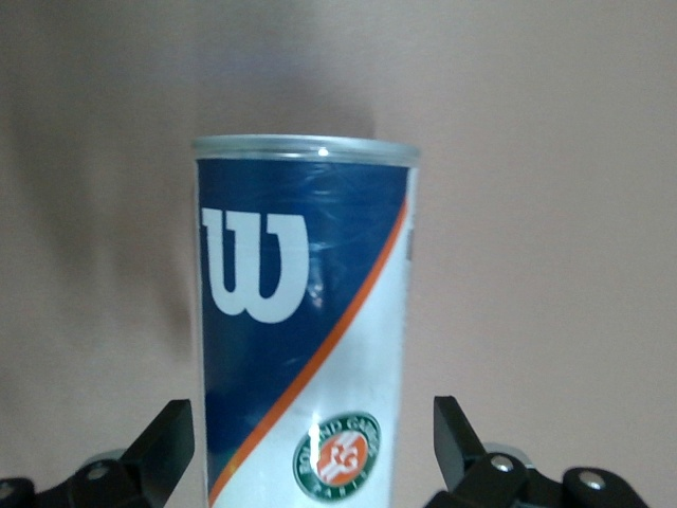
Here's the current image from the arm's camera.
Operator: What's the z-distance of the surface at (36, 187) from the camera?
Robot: Somewhere near 6.4in.
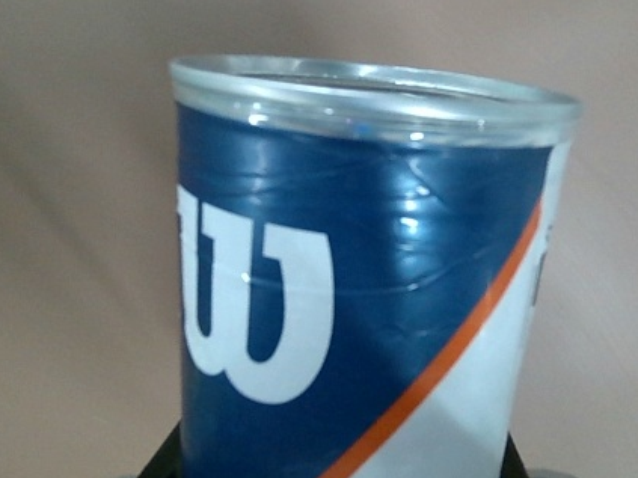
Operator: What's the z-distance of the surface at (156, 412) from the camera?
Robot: Somewhere near 14.4in.
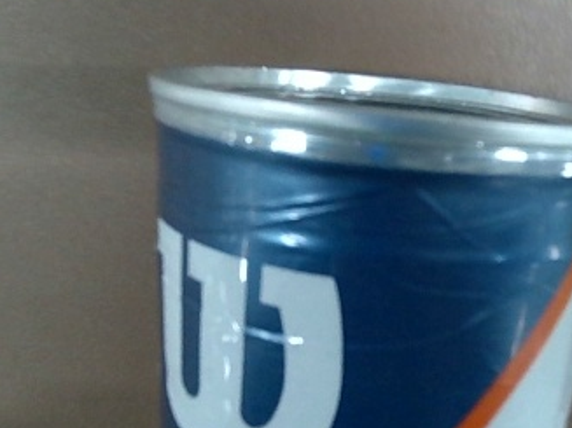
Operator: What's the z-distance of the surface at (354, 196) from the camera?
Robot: Somewhere near 3.3in.
